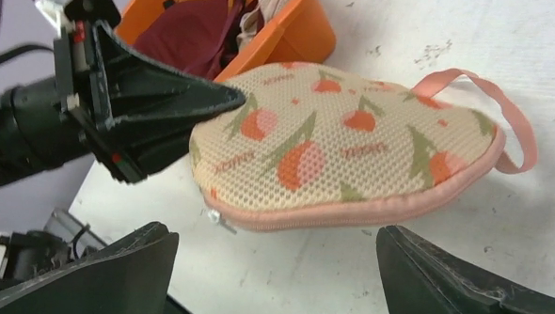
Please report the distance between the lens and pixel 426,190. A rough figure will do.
18 cm.
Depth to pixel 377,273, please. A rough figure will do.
35 cm.
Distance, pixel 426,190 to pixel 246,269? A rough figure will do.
29 cm.
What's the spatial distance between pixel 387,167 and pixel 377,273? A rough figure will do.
19 cm.
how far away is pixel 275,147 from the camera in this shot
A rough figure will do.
21 cm.
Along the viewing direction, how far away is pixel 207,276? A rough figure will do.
47 cm.
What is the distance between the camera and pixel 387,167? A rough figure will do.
19 cm.
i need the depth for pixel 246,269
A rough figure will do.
44 cm.
